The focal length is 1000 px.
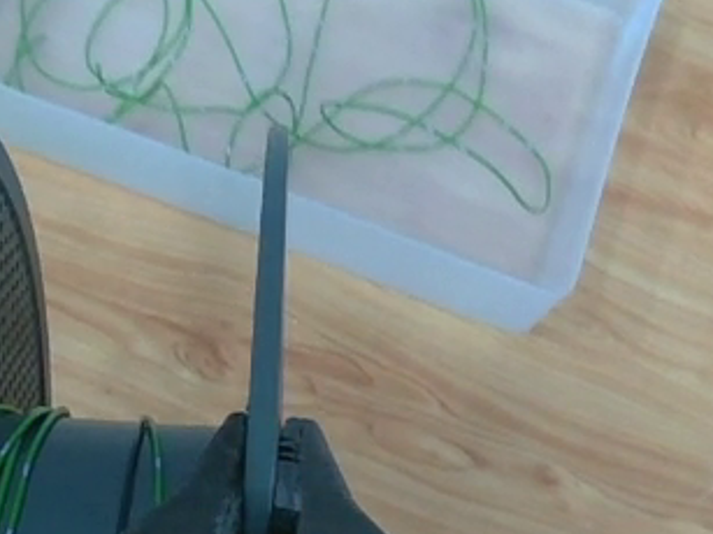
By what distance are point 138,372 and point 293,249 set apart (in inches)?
3.27

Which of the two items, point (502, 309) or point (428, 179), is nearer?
point (502, 309)

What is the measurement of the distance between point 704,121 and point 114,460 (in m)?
0.372

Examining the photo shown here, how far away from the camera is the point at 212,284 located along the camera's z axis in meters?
0.421

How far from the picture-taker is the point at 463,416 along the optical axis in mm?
413

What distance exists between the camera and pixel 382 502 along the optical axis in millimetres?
398

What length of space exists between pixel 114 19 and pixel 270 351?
359 mm

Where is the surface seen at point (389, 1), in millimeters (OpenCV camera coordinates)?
(15, -123, 471)

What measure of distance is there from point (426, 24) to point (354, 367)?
0.166 m

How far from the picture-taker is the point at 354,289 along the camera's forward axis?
427 millimetres

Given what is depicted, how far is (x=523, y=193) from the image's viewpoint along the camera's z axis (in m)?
0.447

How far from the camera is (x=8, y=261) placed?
203 millimetres

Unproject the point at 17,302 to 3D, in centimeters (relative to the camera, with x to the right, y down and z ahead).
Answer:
(-7.2, 0.8, 21.0)

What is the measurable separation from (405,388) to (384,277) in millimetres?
47

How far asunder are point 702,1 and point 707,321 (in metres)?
0.162

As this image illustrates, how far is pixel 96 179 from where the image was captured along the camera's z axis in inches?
16.95

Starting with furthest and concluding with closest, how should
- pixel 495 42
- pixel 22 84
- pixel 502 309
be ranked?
1. pixel 495 42
2. pixel 22 84
3. pixel 502 309

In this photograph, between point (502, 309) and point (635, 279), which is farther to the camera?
point (635, 279)

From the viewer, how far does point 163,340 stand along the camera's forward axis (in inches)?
16.18

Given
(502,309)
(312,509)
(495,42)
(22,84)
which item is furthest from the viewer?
(495,42)

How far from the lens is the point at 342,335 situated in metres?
0.419

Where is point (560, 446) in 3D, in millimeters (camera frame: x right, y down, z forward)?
(84, 74, 413)
